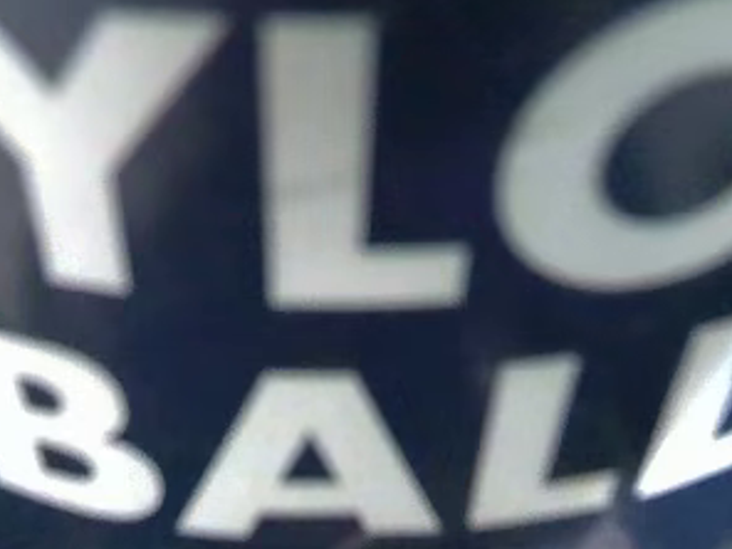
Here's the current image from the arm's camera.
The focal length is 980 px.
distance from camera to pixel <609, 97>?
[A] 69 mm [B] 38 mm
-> B
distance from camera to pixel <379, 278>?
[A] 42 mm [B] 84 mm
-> A
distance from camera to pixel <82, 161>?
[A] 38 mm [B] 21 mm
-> A
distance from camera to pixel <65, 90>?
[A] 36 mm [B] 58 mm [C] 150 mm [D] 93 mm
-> A
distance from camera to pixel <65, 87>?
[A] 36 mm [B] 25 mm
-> A
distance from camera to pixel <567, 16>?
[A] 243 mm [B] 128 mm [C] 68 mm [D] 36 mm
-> D
